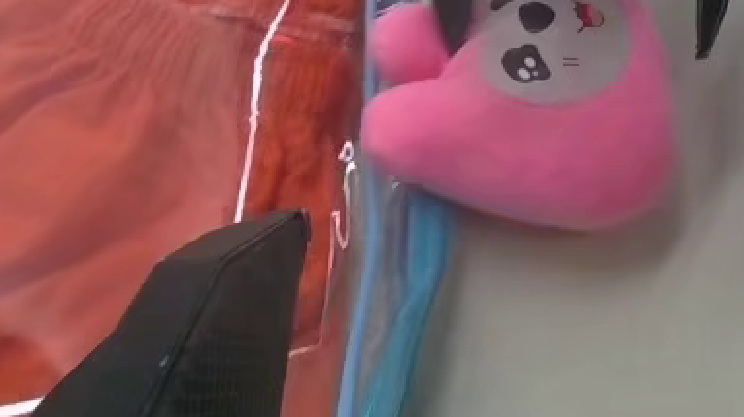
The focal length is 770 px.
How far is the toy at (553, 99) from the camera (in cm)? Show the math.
Real span ≈ 8.5 cm
Edges: (389, 84), (670, 110)
Apparent span = √((670 - 389)² + (110 - 84)²) = 282 px
Depth = focal length · real span / apparent span = 770 · 8.5 / 282 = 23.2 cm
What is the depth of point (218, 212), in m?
0.234
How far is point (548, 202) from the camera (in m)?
0.225
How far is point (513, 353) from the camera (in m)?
0.221
